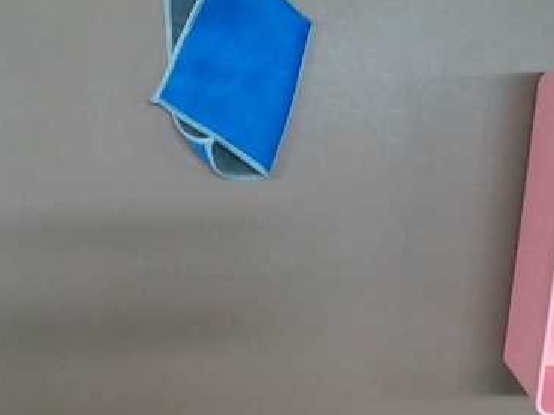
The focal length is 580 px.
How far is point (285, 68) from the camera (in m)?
0.544
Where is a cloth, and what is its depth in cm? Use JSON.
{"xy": [229, 51], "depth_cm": 54.4}
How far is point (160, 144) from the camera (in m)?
0.571
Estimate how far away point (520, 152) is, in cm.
56.8
